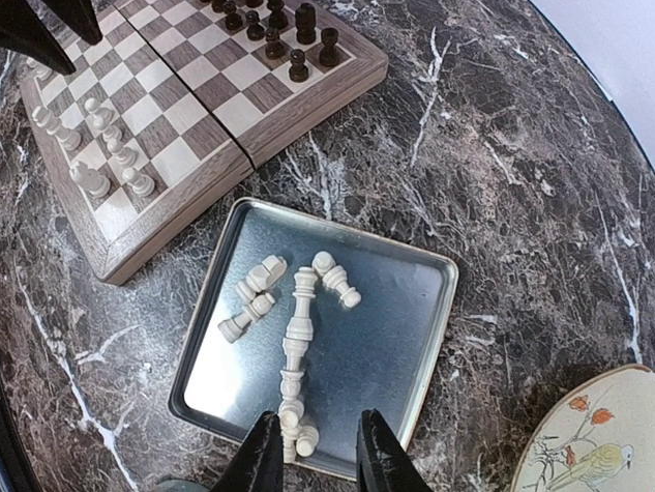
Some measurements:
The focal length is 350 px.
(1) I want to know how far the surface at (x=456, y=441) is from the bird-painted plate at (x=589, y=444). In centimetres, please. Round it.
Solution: 13
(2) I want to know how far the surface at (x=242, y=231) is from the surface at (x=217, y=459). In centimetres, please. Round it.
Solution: 17
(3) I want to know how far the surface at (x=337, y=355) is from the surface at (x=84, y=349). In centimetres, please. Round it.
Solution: 20
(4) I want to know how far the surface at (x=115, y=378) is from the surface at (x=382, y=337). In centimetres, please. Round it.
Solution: 21
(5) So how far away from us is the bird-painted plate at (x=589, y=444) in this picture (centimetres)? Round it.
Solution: 21
